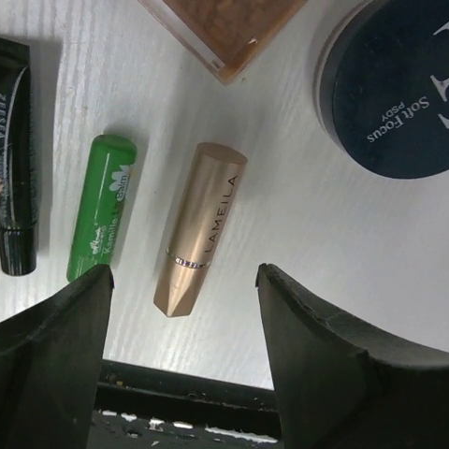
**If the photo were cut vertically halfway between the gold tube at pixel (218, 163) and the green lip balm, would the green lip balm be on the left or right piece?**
Left

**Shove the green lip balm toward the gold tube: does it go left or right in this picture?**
Right

